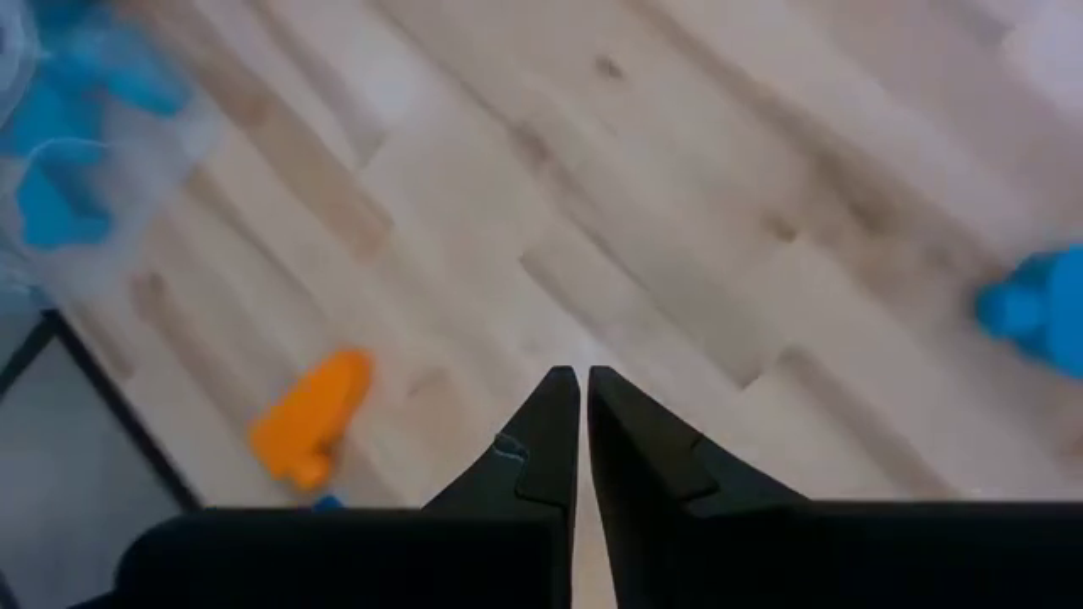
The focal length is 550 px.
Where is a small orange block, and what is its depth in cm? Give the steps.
Location: (295, 437)
Edges: (280, 477), (333, 354)
Size in the image = sqrt((333 - 280)^2 + (477 - 354)^2) = 134 px
True size: about 9.4 cm
Depth = focal length * true size / size in the image = 550 * 9.4 / 134 = 38.6 cm
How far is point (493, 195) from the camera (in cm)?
36.7
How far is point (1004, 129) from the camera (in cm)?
29.1
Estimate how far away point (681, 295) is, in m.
0.336
